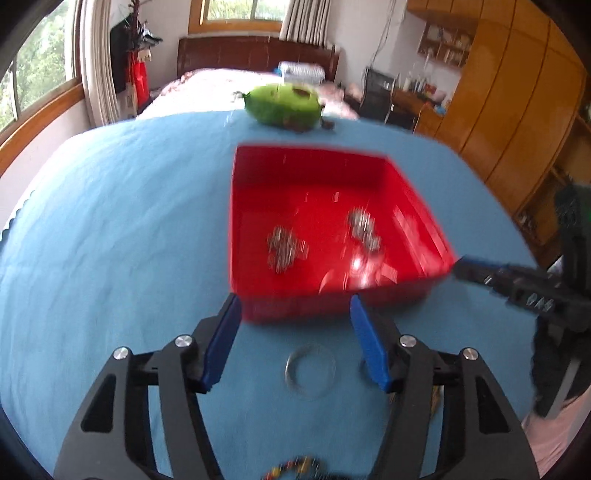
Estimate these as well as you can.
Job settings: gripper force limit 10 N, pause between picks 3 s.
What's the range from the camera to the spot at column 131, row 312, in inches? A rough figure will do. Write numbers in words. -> seven inches
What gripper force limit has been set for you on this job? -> 10 N
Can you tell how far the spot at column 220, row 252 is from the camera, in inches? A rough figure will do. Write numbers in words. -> ten inches
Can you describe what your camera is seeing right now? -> A red tray holding small silvery items sits on a blue-covered surface in front of my gripper, with another gripper at the right and a bed, windows and wooden cabinets in the background.
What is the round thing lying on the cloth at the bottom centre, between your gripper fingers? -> It is a thin silver ring-shaped band, like a bangle.
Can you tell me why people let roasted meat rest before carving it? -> Resting helps the meat keep more of its juices when it is cut.
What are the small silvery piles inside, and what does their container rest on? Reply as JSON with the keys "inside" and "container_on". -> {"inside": "red tray", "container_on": "blue cloth"}
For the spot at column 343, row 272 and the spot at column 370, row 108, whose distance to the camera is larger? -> the spot at column 370, row 108
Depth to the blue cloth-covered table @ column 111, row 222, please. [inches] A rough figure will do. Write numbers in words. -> ten inches
